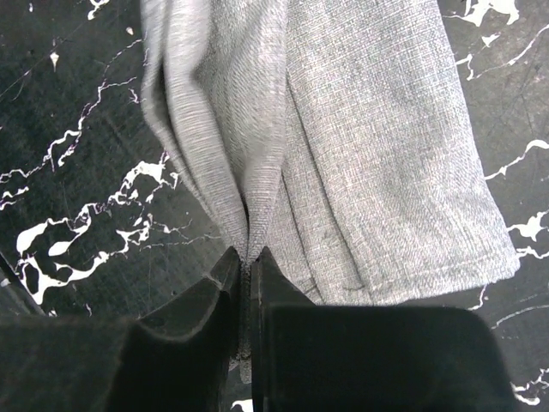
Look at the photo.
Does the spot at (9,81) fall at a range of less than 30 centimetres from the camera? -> yes
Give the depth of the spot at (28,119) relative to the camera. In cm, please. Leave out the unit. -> 19.0
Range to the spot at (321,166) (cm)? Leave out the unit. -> 16.6
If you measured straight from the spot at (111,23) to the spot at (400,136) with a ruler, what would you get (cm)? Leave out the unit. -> 14.4
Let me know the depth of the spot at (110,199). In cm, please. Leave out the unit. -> 19.2
